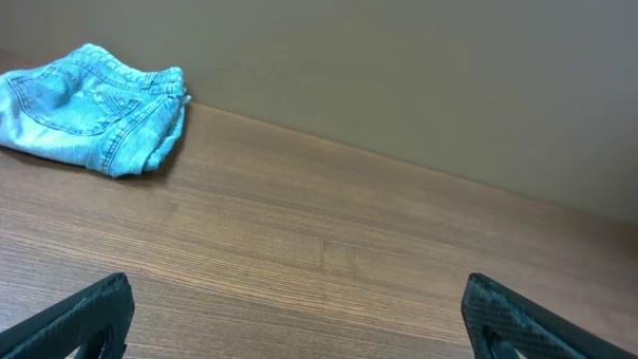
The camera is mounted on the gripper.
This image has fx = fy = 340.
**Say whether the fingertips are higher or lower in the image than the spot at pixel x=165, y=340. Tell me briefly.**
In the image, the fingertips appear higher than the spot at pixel x=165, y=340.

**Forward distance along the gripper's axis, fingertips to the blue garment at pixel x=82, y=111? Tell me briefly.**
That'd be 34.2 cm.

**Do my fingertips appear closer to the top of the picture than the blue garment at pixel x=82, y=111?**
No.

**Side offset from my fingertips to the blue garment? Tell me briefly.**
About 27.3 cm to the left, I think.

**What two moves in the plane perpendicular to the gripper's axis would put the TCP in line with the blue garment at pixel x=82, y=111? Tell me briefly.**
Shift 27.3 cm to the left and 4.9 cm down.

